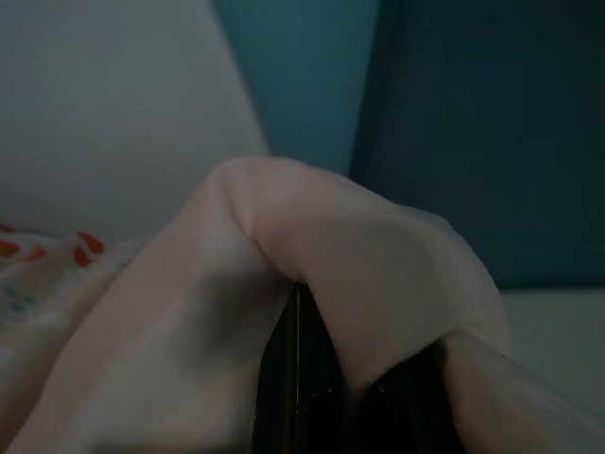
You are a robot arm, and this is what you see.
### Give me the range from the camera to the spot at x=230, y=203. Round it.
0.11 m

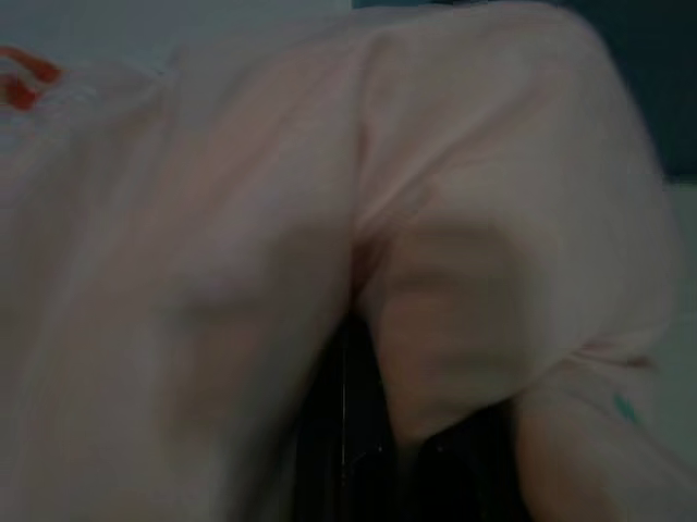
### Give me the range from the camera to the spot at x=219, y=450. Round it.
0.07 m

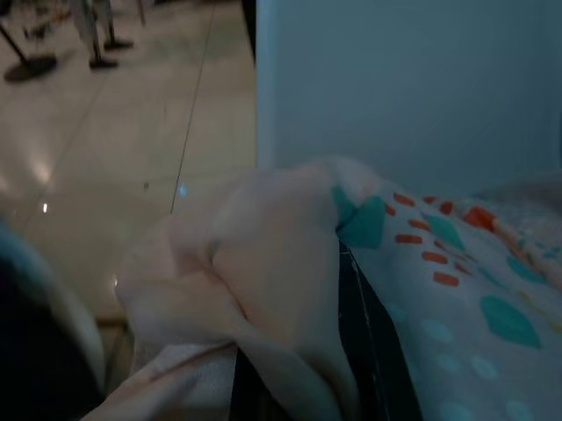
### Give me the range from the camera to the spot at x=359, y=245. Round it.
0.11 m

